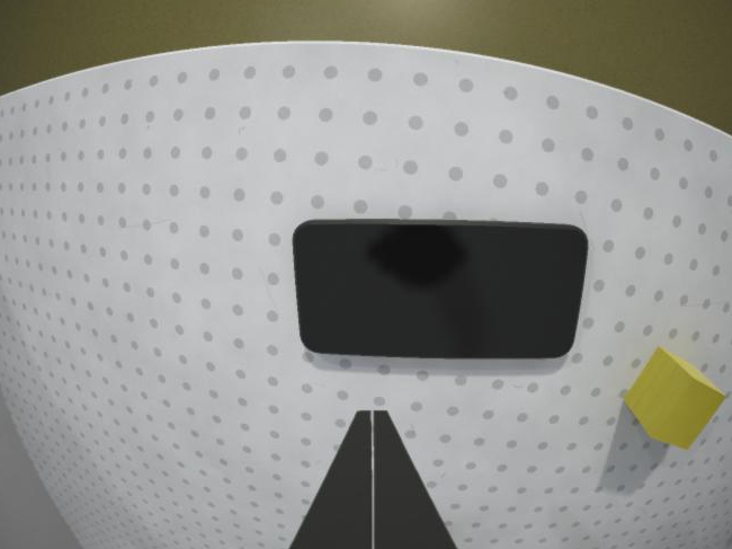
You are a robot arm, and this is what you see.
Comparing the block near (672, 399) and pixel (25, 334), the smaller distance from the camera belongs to the block near (672, 399).
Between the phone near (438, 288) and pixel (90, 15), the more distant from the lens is pixel (90, 15).
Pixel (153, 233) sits 7.8 inches from the camera.
